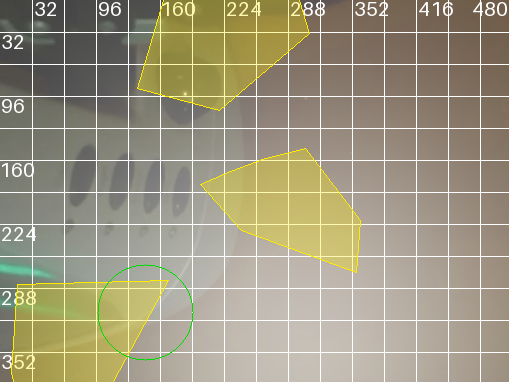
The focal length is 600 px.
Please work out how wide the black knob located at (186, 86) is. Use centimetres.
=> 2.2
